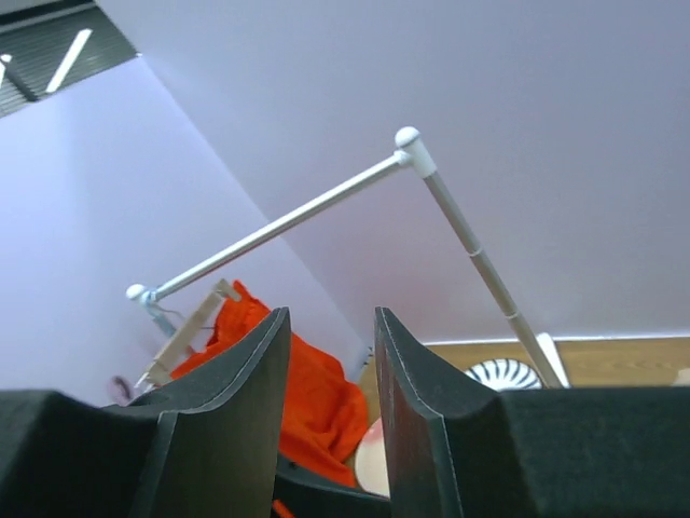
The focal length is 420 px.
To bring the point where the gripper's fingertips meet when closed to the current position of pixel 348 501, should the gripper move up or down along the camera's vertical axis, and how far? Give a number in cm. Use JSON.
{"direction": "down", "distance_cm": 15.5}

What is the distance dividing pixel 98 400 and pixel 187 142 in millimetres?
581

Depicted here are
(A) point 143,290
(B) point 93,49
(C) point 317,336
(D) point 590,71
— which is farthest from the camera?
(B) point 93,49

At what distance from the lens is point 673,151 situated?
0.57m

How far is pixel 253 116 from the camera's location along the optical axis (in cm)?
89.7

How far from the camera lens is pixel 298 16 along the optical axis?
2.293 feet

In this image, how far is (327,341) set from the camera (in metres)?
1.15

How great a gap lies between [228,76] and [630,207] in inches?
30.35

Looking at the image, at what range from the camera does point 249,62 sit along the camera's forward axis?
31.86 inches

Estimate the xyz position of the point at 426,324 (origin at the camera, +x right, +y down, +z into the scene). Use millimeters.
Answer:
(197, 158, 1063)

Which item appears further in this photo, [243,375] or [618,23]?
[618,23]

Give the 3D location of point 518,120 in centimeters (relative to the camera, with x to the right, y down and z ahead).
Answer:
(26.0, -21.5, 64.3)

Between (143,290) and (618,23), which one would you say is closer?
(618,23)

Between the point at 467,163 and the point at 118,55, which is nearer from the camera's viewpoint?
the point at 467,163

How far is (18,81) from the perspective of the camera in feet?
8.03

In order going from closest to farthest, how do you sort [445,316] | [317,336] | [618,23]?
[618,23]
[445,316]
[317,336]

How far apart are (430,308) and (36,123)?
894 millimetres

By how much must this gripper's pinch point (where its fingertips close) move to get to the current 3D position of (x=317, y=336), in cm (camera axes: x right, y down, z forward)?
(-7.5, 17.9, 97.7)

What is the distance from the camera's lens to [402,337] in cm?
11.2

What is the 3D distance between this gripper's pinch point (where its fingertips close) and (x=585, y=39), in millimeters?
583

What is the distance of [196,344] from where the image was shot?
0.77 meters

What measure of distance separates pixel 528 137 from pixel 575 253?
0.760ft

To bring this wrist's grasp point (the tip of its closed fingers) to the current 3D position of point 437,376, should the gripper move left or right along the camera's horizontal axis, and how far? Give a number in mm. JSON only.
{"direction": "right", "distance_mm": 24}

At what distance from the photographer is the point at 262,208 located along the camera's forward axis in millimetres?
1086

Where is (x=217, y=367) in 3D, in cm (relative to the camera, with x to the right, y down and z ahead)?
(-2.9, 2.3, 9.3)

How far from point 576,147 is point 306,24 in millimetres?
474

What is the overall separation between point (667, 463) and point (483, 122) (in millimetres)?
710
